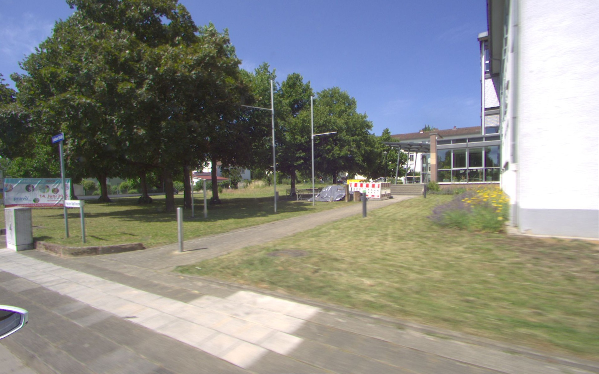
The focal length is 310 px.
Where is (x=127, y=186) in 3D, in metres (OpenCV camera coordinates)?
(-31.25, -1.01, 55.37)

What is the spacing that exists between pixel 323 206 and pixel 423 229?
9.32m

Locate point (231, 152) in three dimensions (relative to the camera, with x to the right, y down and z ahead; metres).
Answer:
(-4.21, -2.39, 19.01)

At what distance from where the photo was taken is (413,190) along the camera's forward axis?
24607mm

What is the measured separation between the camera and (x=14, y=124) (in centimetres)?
1176

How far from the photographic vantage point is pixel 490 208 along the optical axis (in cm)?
765

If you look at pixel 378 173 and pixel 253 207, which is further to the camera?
pixel 378 173

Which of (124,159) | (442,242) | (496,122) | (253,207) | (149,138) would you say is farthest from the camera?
(496,122)

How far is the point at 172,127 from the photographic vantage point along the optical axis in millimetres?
11028

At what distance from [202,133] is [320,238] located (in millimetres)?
8222

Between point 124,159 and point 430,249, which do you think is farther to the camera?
point 124,159

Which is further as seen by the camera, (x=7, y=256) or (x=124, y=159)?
(x=124, y=159)

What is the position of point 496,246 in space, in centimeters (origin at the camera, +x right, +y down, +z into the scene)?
(353, 92, 550)

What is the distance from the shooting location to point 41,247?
727 centimetres

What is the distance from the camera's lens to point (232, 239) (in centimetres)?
780

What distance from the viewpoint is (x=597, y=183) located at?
5.56m

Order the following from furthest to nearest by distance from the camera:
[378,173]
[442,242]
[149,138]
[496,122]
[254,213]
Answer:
[378,173] → [496,122] → [254,213] → [149,138] → [442,242]

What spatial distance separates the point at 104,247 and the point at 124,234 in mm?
1753

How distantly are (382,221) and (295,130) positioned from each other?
23.7 meters

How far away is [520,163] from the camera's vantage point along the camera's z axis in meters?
6.86

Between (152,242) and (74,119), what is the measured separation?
6326 millimetres

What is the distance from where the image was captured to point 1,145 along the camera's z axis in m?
12.6

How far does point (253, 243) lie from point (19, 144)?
12770 mm
